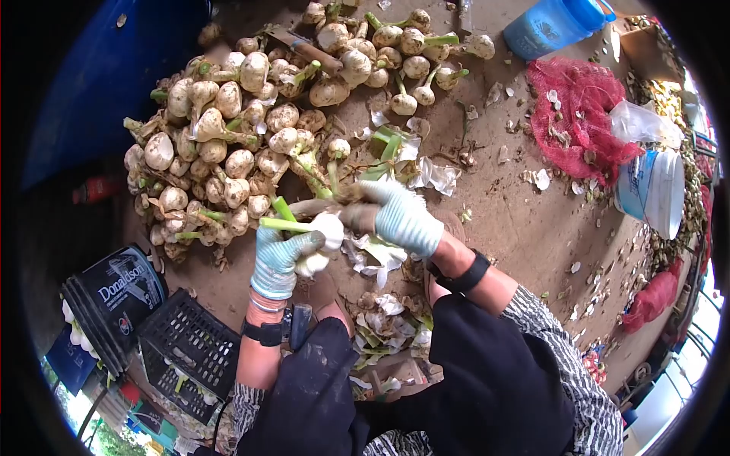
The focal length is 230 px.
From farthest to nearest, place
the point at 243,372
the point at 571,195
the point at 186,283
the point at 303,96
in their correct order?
the point at 186,283
the point at 571,195
the point at 303,96
the point at 243,372

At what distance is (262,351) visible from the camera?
0.852ft

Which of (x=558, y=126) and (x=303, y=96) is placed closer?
(x=303, y=96)

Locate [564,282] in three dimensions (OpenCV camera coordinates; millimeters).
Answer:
(595, 140, 533)

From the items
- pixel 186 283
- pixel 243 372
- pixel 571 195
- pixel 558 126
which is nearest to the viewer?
pixel 243 372

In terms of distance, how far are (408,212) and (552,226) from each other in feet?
1.580

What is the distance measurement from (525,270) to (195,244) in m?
0.838

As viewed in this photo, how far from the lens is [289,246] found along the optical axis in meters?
0.254

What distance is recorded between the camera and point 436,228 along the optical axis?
25.8 cm

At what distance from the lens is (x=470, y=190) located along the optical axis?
444mm

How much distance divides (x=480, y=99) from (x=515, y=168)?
168 millimetres

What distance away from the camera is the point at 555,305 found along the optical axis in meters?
0.565

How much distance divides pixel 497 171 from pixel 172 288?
932 mm

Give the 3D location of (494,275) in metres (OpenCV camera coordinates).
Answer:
(0.152, 0.047, 0.262)

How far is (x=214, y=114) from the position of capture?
0.238 meters

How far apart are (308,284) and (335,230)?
23.3cm

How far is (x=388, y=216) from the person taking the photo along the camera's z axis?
25.5 cm

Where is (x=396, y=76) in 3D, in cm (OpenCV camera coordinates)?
(4.4, -30.3, 36.3)

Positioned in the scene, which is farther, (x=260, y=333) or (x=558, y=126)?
(x=558, y=126)

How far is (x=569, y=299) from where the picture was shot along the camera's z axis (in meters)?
0.564

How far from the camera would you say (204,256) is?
1.561 ft

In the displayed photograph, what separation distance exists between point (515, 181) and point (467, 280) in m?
0.319

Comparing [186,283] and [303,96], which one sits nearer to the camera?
[303,96]
